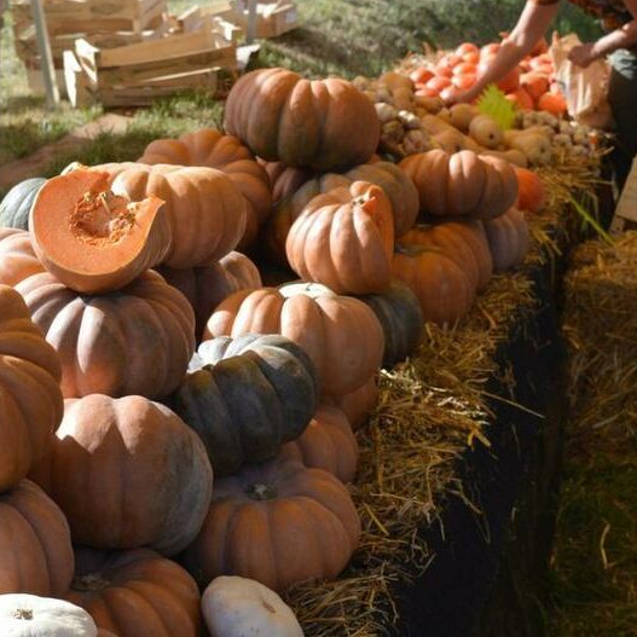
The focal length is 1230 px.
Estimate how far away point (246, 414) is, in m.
2.553
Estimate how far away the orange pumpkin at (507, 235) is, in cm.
441.4
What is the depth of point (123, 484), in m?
2.158
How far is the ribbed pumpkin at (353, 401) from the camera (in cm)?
312.3
